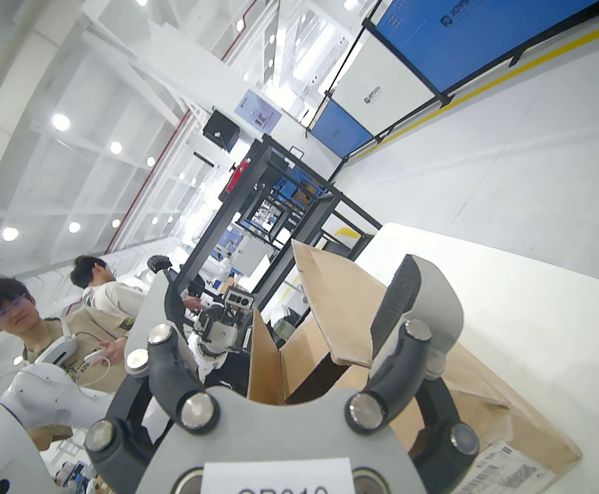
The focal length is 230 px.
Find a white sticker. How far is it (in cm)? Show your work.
Pixel: (310, 475)
Edges: (202, 481), (352, 475)
Span in the image = √((352 − 202)² + (481 − 475)²) = 150 px
True span ≈ 3.8 cm
Depth = focal length × true span / span in the image = 230 × 3.8 / 150 = 5.8 cm
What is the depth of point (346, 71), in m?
2.50
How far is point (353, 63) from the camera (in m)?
2.36
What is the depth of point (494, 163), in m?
1.20
